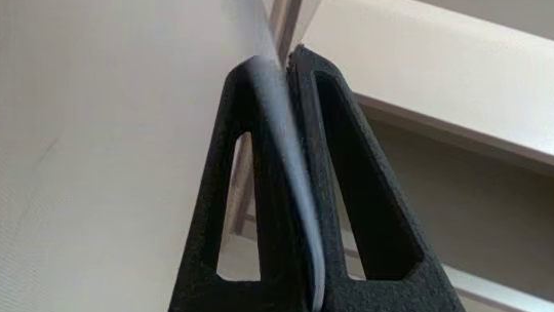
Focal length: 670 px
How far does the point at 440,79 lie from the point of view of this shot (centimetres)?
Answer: about 123.9 cm
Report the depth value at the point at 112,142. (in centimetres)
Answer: about 42.1 cm
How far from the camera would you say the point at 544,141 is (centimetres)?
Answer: about 118.8 cm
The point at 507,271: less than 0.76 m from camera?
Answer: no
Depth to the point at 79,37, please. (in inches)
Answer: about 12.5 in
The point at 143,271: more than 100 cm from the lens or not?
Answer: no
